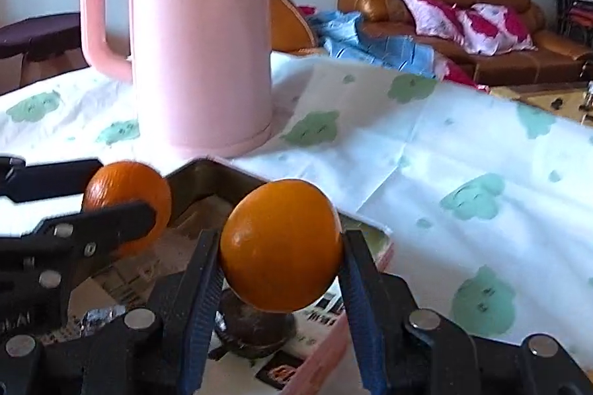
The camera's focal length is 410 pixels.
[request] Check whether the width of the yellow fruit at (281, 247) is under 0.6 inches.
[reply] Nope
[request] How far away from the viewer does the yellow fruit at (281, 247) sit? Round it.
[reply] Somewhere near 4 inches.
